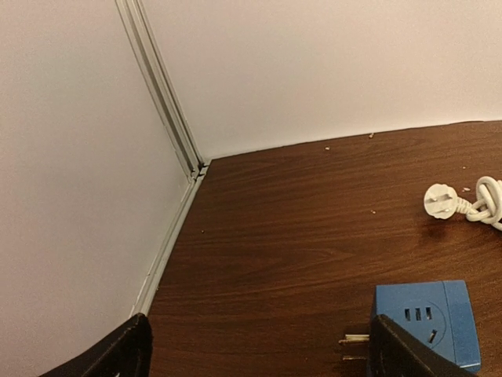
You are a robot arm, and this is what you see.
how much distance between gripper fingers and the blue adapter at (427, 322)
Answer in metres.
=> 0.092 metres.
